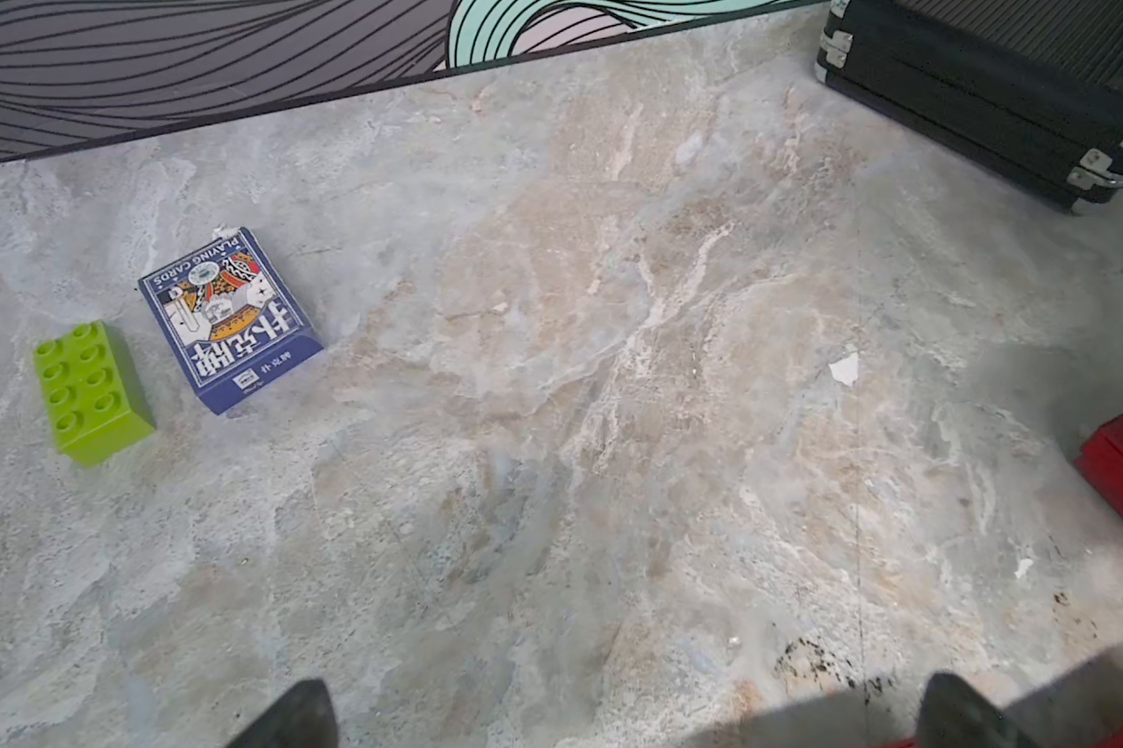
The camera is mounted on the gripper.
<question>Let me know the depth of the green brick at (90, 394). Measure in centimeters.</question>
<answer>28.8 centimetres</answer>
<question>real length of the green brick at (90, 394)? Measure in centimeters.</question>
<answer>6.8 centimetres</answer>
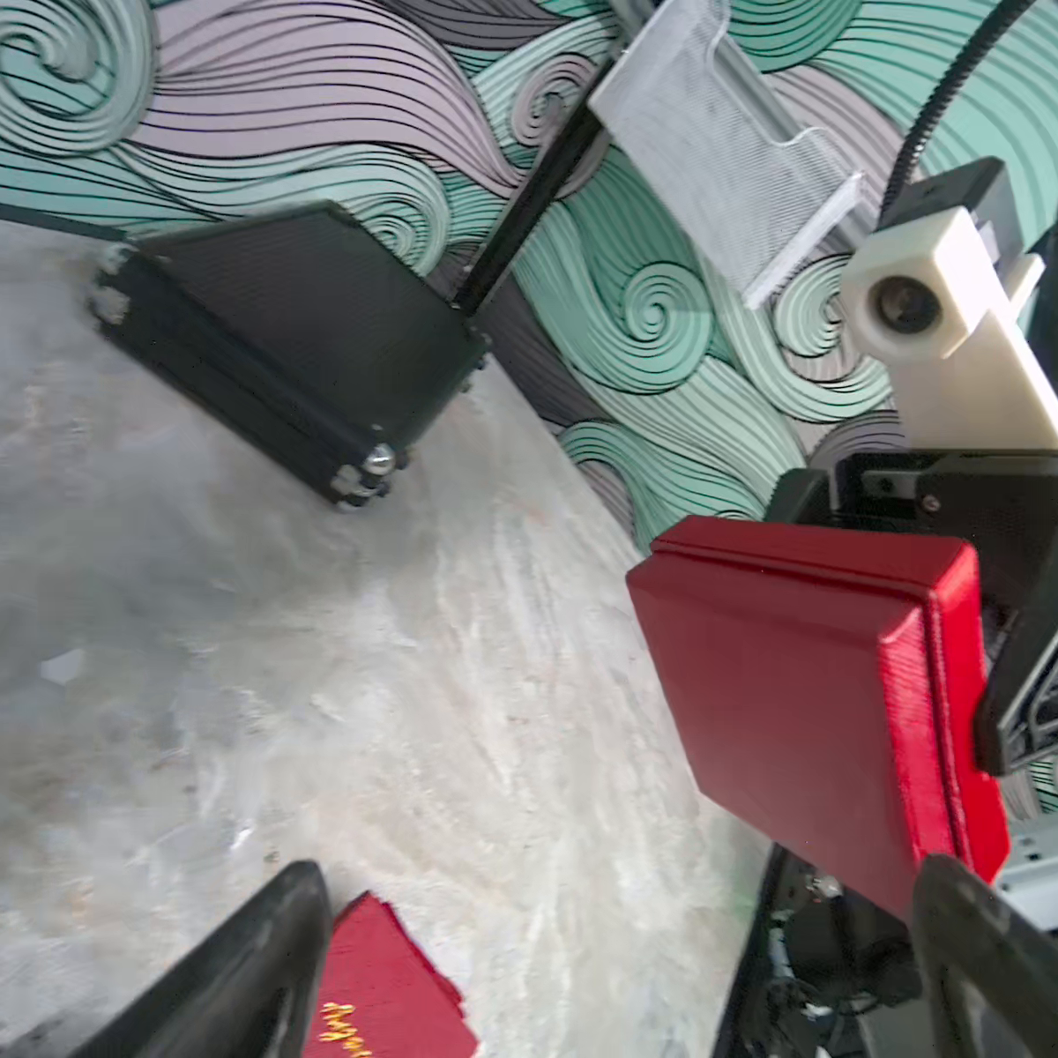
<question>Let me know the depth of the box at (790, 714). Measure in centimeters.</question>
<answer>14.8 centimetres</answer>
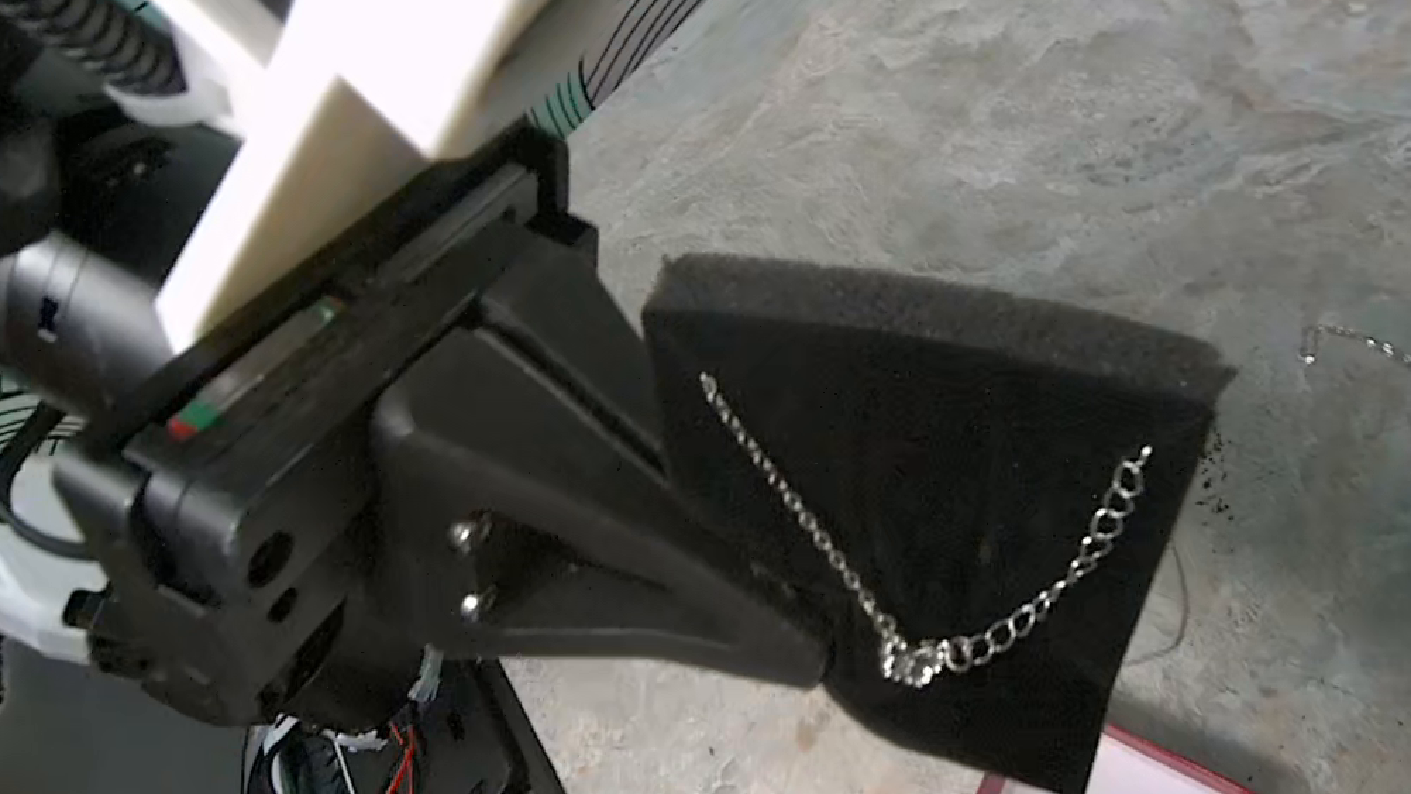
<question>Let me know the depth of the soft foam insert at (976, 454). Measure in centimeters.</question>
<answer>13.4 centimetres</answer>
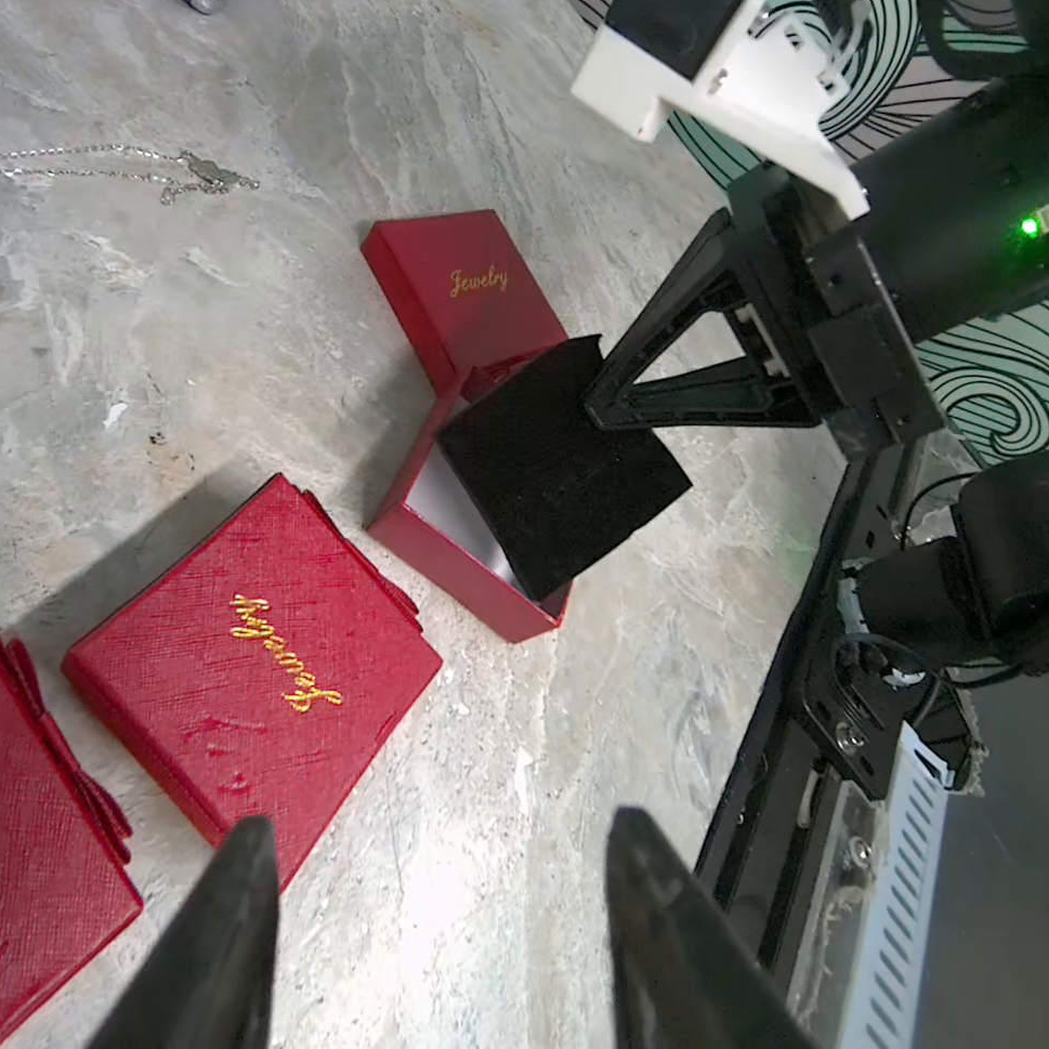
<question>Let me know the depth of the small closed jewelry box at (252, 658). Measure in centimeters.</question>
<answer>22.0 centimetres</answer>
